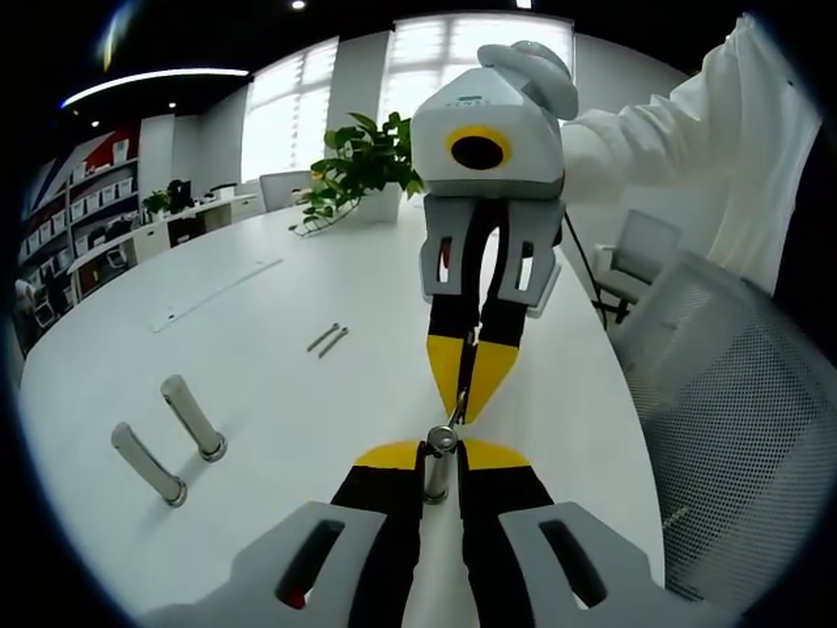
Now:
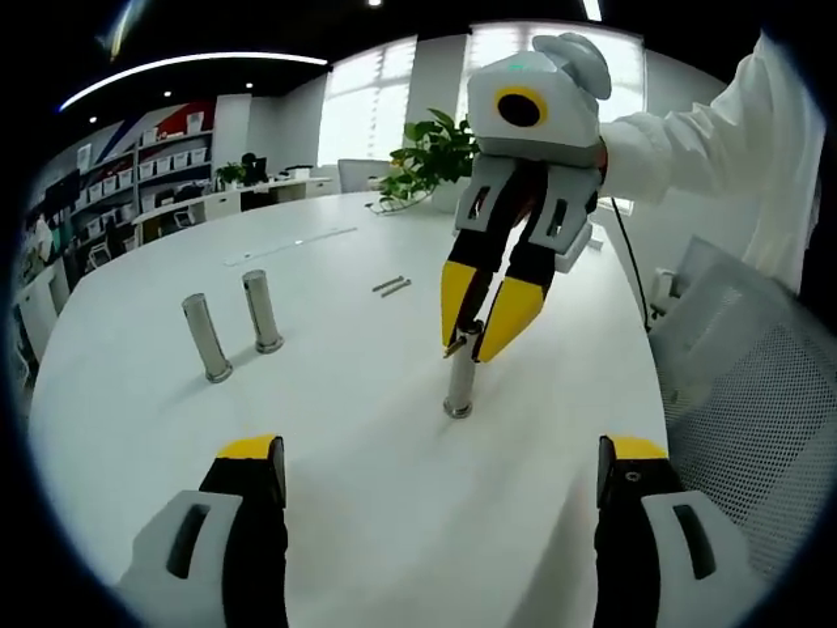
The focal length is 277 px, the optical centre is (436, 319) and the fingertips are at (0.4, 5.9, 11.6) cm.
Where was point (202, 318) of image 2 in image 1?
[134, 449]
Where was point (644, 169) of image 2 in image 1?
[601, 176]
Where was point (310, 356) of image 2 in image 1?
[257, 455]
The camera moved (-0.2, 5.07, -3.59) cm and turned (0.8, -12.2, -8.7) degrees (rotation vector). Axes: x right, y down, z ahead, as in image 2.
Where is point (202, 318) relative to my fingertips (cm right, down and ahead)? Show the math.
Match in image 1: (134, 449)
Lens distortion: too large to triangulate
Depth: about 13.9 cm
Right of the camera: about -15.9 cm
Down from the camera: about -0.1 cm
Offset = (right, down, depth) - fingertips = (-15.9, -0.1, 13.9) - (0.4, 5.9, 11.6) = (-16.3, -6.0, 2.3) cm
Is that point where the fingertips would close? no
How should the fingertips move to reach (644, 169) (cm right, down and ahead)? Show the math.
Match in image 1: (601, 176)
Lens distortion: too large to triangulate
Depth: about 15.4 cm
Right of the camera: about 17.1 cm
Down from the camera: about -12.3 cm
Offset = (right, down, depth) - fingertips = (17.1, -12.3, 15.4) - (0.4, 5.9, 11.6) = (16.7, -18.2, 3.8) cm
Is that point where the fingertips would close? no
